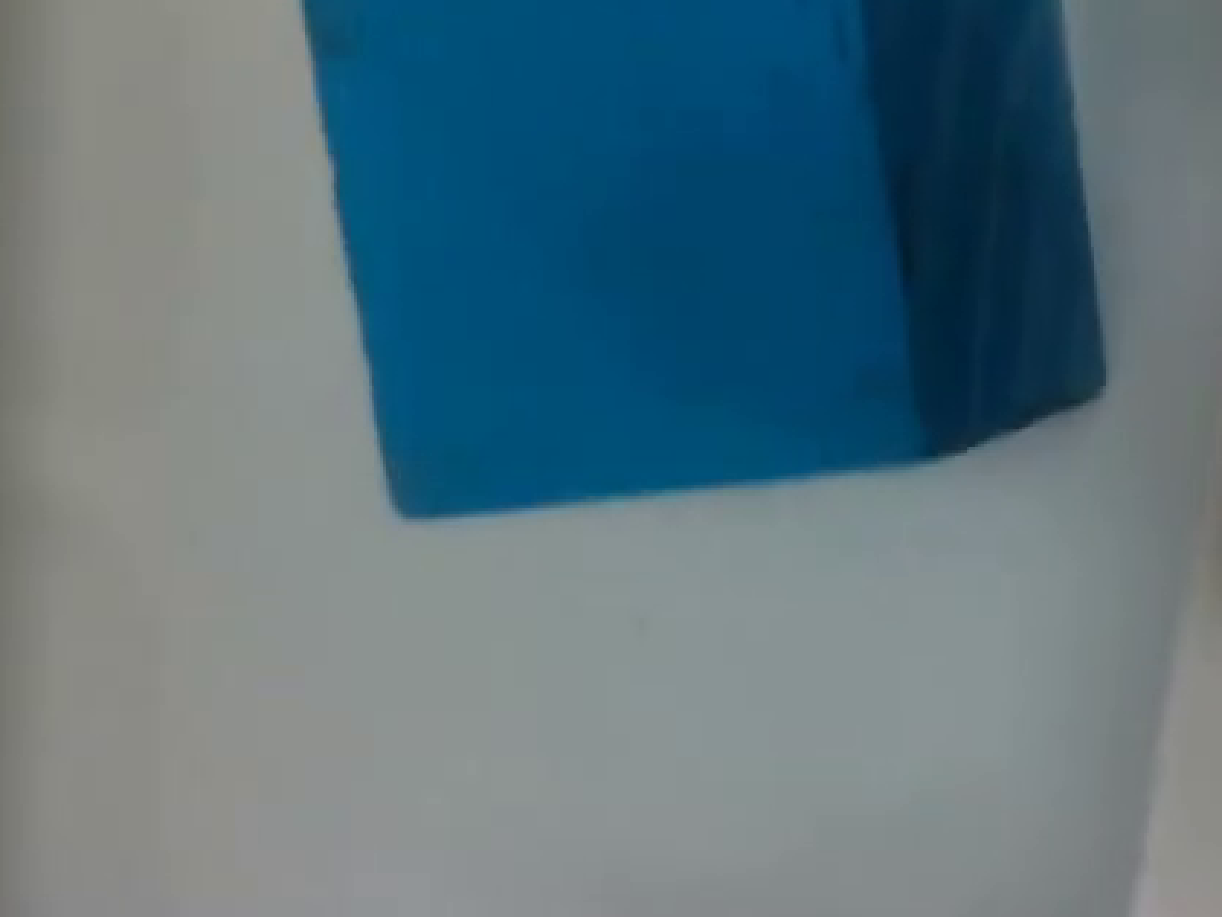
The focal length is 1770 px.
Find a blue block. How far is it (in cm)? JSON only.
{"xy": [700, 143], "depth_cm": 13.9}
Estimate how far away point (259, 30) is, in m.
0.235
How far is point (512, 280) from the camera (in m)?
0.150
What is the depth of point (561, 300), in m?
0.148
